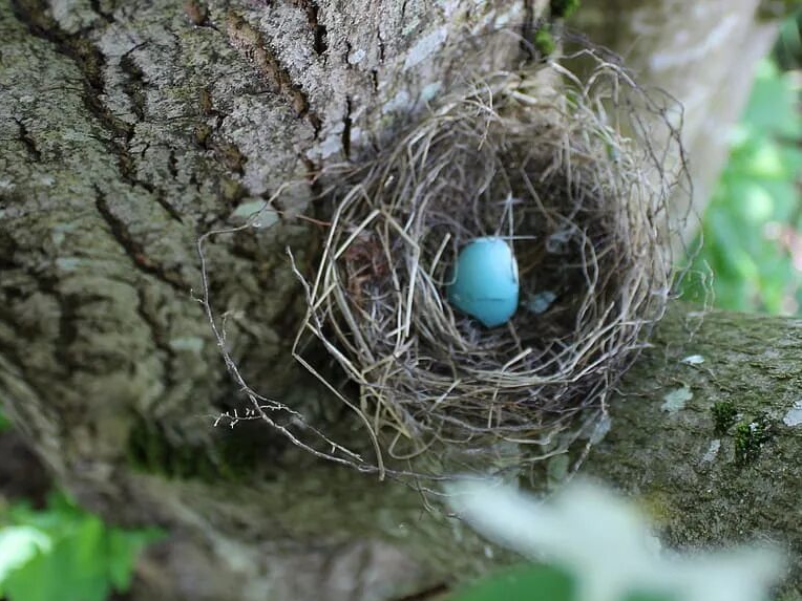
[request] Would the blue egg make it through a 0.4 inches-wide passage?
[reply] No.
